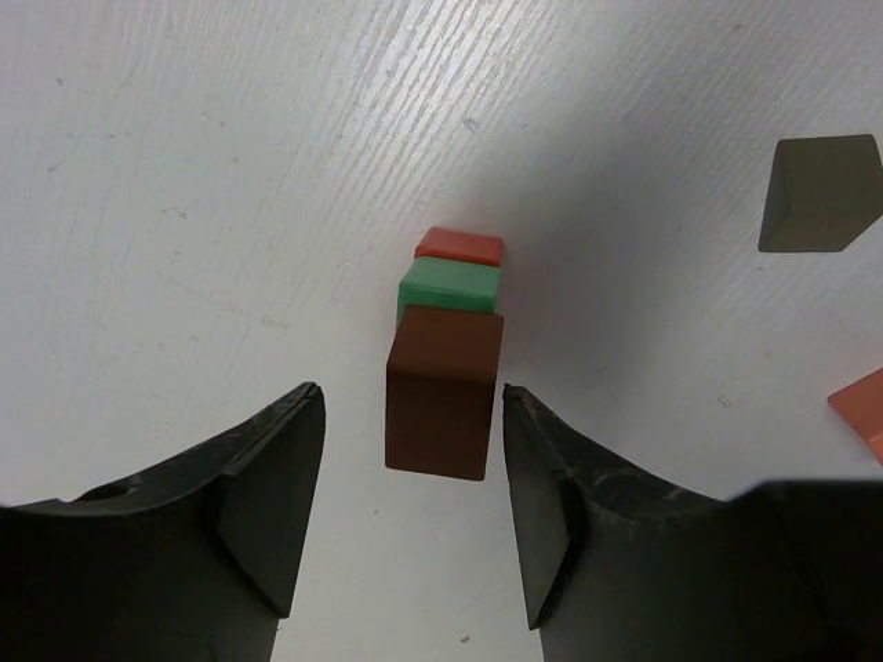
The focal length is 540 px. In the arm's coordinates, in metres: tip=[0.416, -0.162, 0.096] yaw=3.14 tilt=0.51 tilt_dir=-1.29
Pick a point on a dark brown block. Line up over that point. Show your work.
Dark brown block: pixel (443, 362)
Spot straight below the gripper: (412, 395)
Gap right in the picture ≈ 0.008 m
Gap up in the picture ≈ 0.010 m
Picture right, in the arm's axes = (cos(yaw), sin(yaw)) = (cos(3.14), sin(3.14)) = (-1.000, 0.002)
Picture up, in the arm's axes = (-sin(yaw), cos(yaw)) = (-0.002, -1.000)
Move = gap right · picture right + gap up · picture up = 0.008 · (-1.000, 0.002) + 0.010 · (-0.002, -1.000) = (-0.008, -0.010) m
New position = tip + move = (0.416, -0.162) + (-0.008, -0.010) = (0.408, -0.172) m
Distance to move = √((-0.008)² + (-0.010)²) = 0.013 m
Already lined up (within 0.02 m)? 0.013 < 0.02, so yes
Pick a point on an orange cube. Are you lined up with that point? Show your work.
Orange cube: pixel (449, 244)
Spot straight below the gripper: (412, 395)
Gap right in the picture ≈ 0.001 m
Gap up in the picture ≈ 0.028 m
Picture right, in the arm's axes = (cos(yaw), sin(yaw)) = (cos(3.14), sin(3.14)) = (-1.000, 0.002)
Picture up, in the arm's axes = (-sin(yaw), cos(yaw)) = (-0.002, -1.000)
Move = gap right · picture right + gap up · picture up = 0.001 · (-1.000, 0.002) + 0.028 · (-0.002, -1.000) = (-0.001, -0.028) m
New position = tip + move = (0.416, -0.162) + (-0.001, -0.028) = (0.415, -0.190) m
Distance to move = √((-0.001)² + (-0.028)²) = 0.028 m
Lined up (within 0.02 m)? 0.028 ≥ 0.02, so no
